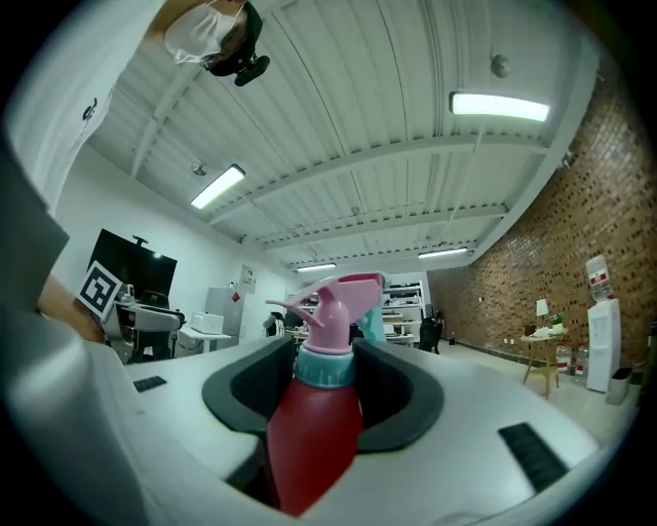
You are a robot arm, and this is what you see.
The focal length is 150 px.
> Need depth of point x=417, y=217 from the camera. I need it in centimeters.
263.4 centimeters.
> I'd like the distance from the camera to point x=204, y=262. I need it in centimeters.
262.9 centimeters.
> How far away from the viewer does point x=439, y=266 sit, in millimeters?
4008 millimeters.
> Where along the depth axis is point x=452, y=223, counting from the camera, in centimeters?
269.4 centimeters.
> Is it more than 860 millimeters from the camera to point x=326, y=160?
Yep.
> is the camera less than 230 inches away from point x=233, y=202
Yep.
